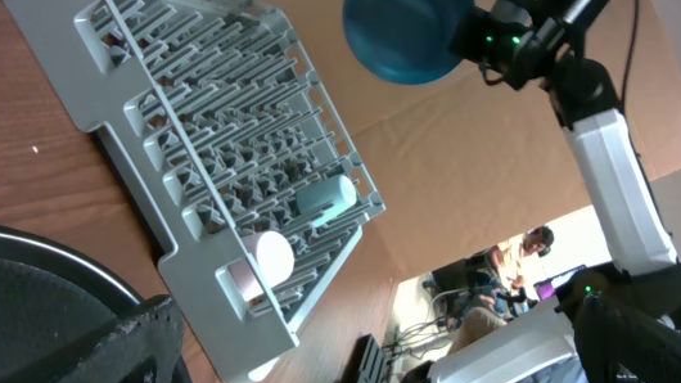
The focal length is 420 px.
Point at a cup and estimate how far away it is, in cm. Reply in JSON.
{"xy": [328, 194], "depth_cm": 70.8}
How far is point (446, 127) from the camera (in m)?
1.006
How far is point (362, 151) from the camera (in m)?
1.054
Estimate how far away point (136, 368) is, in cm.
7.8
